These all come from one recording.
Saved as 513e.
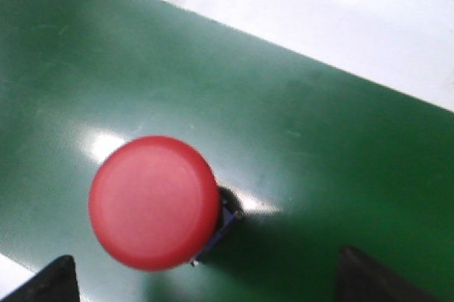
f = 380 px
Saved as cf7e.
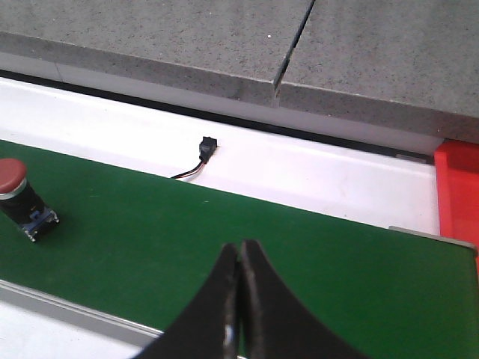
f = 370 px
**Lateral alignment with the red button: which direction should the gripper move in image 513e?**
left

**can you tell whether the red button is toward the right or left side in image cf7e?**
left

